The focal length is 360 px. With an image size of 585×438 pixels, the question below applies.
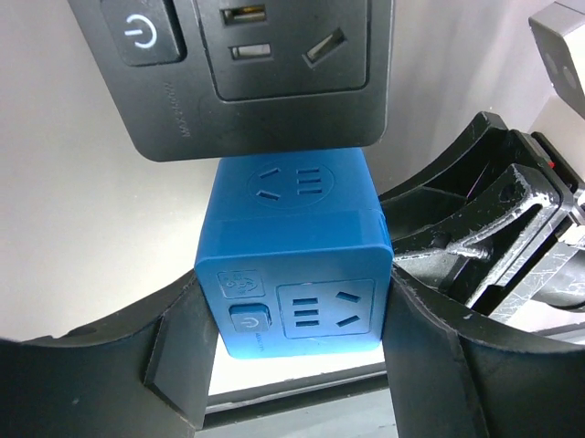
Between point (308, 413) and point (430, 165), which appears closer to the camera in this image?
point (430, 165)

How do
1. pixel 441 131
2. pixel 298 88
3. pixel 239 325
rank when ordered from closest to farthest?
pixel 298 88
pixel 239 325
pixel 441 131

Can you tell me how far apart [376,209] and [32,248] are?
0.592 feet

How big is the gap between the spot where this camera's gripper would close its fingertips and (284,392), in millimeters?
218

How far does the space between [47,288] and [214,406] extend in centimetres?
16.8

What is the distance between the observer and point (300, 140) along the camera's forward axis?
0.09 metres

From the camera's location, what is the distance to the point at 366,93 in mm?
81

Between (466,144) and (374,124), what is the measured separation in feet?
0.41

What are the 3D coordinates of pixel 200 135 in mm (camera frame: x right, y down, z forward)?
(-24, -21, 87)

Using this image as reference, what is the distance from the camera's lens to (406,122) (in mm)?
229

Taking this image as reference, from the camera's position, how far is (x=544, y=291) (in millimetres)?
171

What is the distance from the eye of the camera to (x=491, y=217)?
0.14 m

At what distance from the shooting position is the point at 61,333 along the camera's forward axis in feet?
0.70

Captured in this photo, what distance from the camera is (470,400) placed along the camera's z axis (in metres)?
0.06

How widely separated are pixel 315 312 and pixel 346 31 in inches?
3.17

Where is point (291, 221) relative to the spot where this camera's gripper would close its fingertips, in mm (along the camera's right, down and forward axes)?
(-3, -19, -40)

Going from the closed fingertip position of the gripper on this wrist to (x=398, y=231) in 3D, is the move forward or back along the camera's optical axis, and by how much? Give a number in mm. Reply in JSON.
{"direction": "forward", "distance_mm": 59}

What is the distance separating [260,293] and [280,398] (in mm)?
255

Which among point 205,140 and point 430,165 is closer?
point 205,140

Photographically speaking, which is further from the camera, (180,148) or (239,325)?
(239,325)

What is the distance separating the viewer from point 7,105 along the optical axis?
0.15m

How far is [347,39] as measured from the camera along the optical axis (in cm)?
7.3

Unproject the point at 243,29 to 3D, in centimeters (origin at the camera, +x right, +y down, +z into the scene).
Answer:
(-1.1, -3.8, 7.1)

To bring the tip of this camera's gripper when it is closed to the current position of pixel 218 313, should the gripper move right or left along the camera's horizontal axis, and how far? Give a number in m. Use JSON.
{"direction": "left", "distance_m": 0.026}

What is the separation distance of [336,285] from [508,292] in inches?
3.99

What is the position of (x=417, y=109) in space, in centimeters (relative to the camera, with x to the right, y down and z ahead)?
(7.7, -7.1, 22.7)

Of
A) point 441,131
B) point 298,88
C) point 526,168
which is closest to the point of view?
point 298,88
